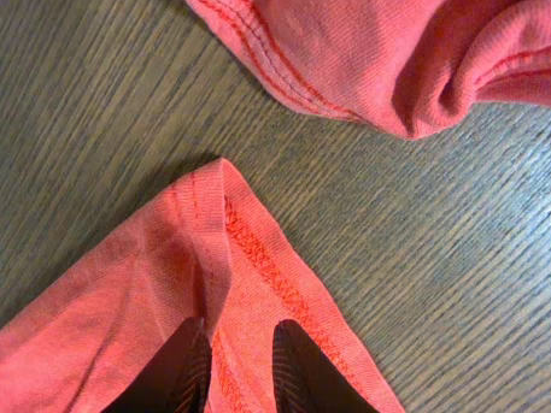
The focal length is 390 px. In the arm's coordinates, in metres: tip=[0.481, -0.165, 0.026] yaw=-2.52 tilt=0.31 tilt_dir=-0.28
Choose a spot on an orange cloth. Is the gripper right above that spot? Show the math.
Orange cloth: at (197, 260)
Going straight down, the gripper lands at: (254, 292)
Gap right in the image ≈ -0.018 m
Gap up in the image ≈ 0.009 m
Image right, in the arm's axes = (cos(yaw), sin(yaw)) = (cos(-2.52), sin(-2.52)) = (-0.813, -0.582)
Image up, in the arm's axes = (-sin(yaw), cos(yaw)) = (0.582, -0.813)
Move = gap right × image right + gap up × image up = -0.018 × (-0.813, -0.582) + 0.009 × (0.582, -0.813) = (0.020, 0.003) m
New position = tip + move = (0.481, -0.165) + (0.020, 0.003) = (0.501, -0.162) m
Length of the move = √(0.020² + 0.003²) = 0.02022 m
Lined up (within 0.02 m)? 0.02022 ≥ 0.02, so no
